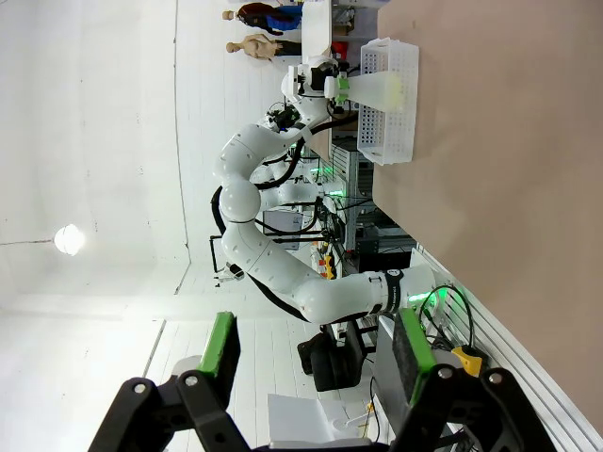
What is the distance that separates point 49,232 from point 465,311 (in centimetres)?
630.3

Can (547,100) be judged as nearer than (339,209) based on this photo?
Yes

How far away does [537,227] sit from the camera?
1.215 feet

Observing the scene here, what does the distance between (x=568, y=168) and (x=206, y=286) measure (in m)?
4.707

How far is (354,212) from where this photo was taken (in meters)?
1.999

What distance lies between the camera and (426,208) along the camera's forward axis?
0.691 metres

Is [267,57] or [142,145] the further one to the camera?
[142,145]

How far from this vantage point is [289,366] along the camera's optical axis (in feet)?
10.390

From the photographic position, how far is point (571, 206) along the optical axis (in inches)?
12.16

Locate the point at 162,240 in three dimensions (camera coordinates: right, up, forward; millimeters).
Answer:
(-2295, -154, 5187)

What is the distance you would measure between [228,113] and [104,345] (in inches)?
138.25

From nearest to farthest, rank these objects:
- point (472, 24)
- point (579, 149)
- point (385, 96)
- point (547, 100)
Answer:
point (579, 149)
point (547, 100)
point (472, 24)
point (385, 96)

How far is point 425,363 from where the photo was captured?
100 millimetres

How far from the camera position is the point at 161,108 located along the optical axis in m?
4.477

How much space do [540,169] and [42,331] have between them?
15.847ft

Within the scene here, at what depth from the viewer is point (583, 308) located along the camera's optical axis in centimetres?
28.7

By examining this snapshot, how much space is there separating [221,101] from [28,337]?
13.710ft

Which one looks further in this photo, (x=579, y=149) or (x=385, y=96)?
(x=385, y=96)

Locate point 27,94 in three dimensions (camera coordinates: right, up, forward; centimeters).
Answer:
(-457.9, 226.1, 394.7)

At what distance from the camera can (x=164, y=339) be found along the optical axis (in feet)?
11.478

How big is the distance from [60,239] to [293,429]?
11.878 ft

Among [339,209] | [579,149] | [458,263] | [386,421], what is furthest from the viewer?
[339,209]

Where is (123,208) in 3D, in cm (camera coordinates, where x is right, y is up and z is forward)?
(-289.6, 36.1, 493.4)
